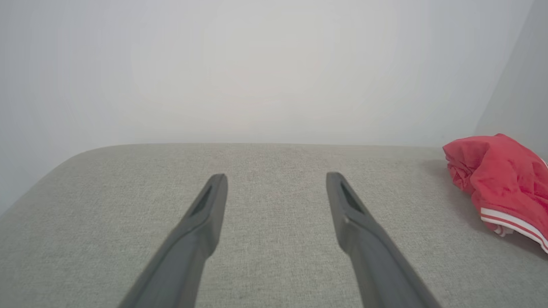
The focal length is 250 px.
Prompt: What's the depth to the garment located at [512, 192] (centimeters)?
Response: 28.7 cm, roughly.

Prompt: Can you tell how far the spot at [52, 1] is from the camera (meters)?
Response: That's 0.461 m.

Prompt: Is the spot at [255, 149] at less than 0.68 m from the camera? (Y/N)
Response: Y.

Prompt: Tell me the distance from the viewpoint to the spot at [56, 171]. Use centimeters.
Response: It's roughly 40.9 cm from the lens.

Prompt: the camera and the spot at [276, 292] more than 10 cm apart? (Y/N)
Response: Y.

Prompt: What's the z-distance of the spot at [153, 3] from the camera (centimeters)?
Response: 48.5 cm.

